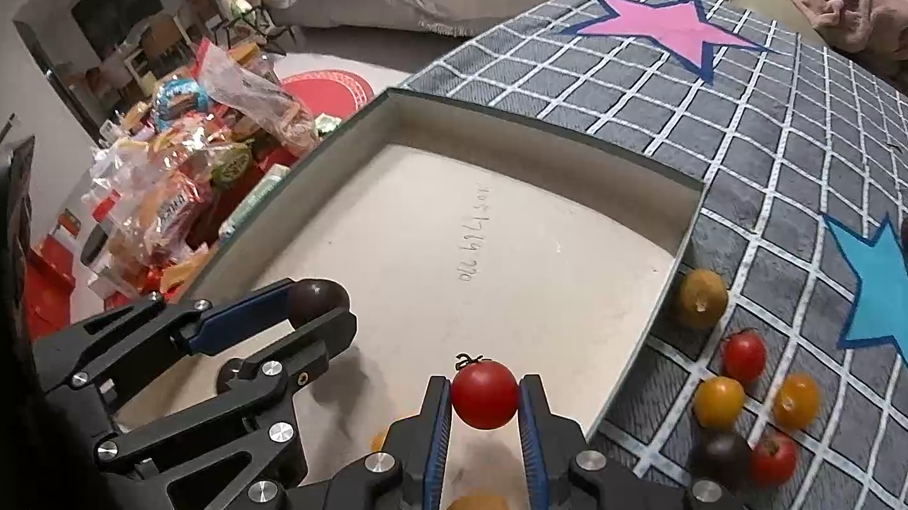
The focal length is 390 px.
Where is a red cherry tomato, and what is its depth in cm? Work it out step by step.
Position in the image: (483, 391)
Edges: (476, 428), (492, 361)
Size in pixels = sqrt((492 - 476)**2 + (428 - 361)**2) = 69 px
Physical size ~ 2.1 cm
Distance from the camera = focal length * physical size / size in pixels = 390 * 2.1 / 69 = 11.9 cm
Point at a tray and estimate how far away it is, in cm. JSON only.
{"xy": [524, 243], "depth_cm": 18.9}
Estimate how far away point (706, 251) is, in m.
0.172
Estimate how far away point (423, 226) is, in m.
0.205
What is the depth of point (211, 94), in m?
0.390
